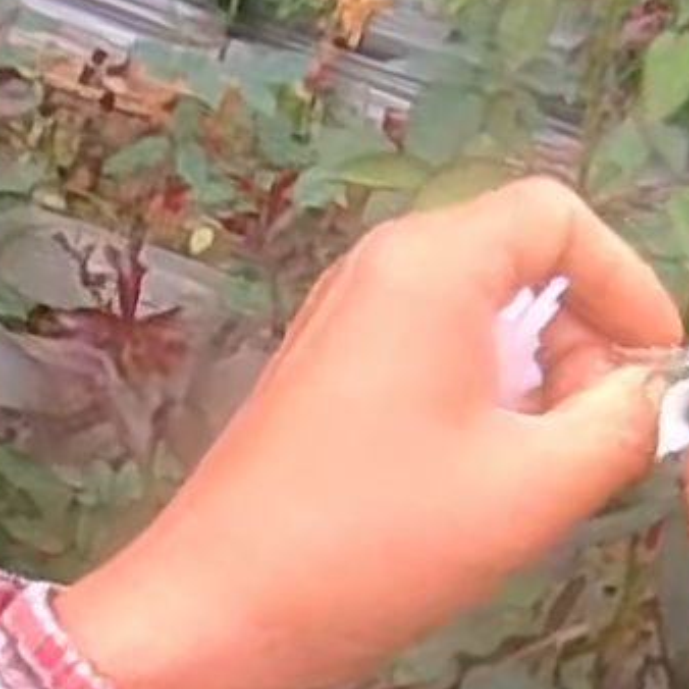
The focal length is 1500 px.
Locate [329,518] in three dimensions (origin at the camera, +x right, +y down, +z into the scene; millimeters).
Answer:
(-3, 36, 306)

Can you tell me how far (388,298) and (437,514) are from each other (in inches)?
1.81

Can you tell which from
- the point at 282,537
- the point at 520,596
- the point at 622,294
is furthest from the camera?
the point at 520,596

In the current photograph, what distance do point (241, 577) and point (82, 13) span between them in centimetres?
196.1

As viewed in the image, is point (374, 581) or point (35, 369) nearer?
point (374, 581)

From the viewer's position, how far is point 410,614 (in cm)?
31.6

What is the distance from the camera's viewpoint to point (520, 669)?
1.641 feet

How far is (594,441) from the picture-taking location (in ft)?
1.064

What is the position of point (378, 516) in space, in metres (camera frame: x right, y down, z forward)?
(0.007, 0.035, 0.307)

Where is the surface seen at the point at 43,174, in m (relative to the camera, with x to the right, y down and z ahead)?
(-0.417, -0.236, 2.095)

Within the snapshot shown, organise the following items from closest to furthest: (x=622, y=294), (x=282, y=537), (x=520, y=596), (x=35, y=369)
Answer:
(x=282, y=537) → (x=622, y=294) → (x=520, y=596) → (x=35, y=369)

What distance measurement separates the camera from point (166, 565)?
12.24 inches

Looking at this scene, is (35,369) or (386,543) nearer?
(386,543)

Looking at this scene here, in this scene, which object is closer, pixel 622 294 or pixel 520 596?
pixel 622 294

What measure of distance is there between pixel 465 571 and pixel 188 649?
2.44 inches

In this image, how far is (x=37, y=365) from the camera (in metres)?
0.565

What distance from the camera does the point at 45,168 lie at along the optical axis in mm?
2100

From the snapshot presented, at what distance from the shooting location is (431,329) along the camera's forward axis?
1.014 feet

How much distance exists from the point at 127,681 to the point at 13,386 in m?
0.280

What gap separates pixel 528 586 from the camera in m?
0.510

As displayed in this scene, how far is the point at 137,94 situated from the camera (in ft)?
7.133

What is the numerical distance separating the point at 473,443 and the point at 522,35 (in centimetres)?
174.5
